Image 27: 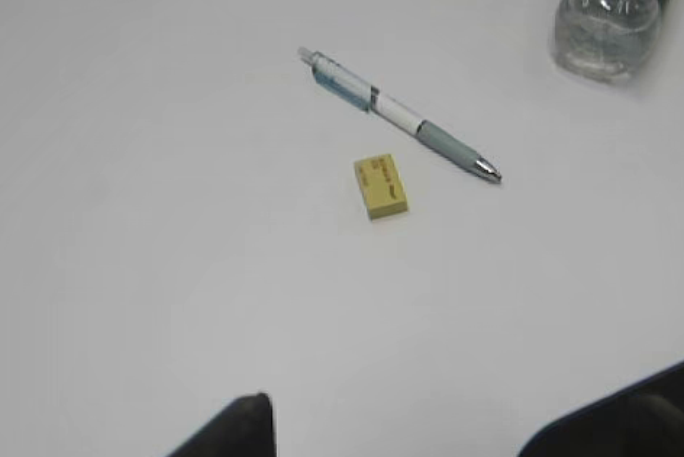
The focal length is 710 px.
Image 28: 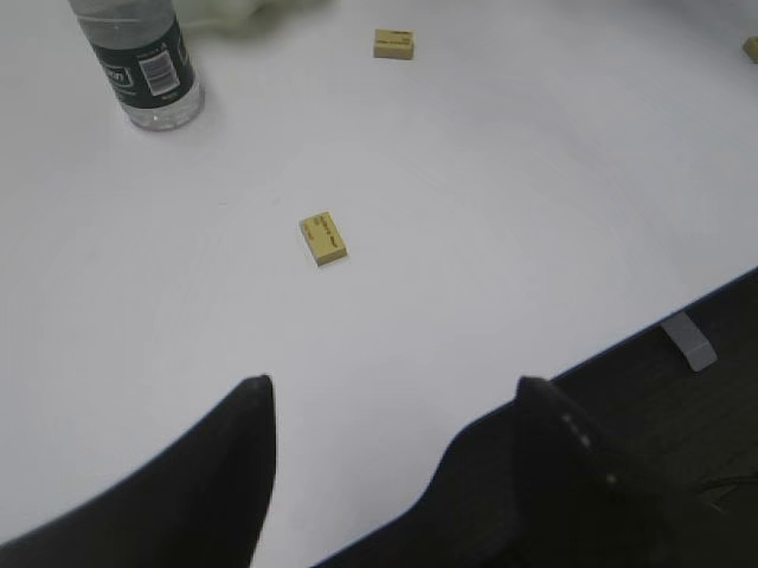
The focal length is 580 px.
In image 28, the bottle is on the left.
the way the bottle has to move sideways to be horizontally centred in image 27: left.
